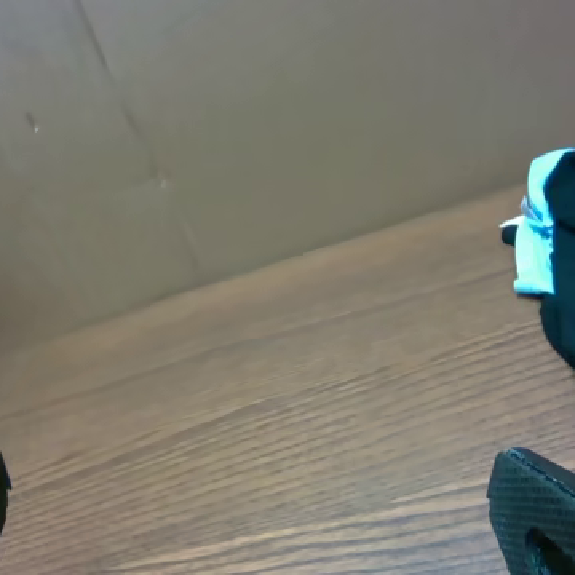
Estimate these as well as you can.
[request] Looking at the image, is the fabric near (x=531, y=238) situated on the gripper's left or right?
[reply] right
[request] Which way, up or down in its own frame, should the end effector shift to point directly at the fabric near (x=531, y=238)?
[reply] down
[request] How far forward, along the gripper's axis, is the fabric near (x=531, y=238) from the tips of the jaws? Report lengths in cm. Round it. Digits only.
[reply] 36
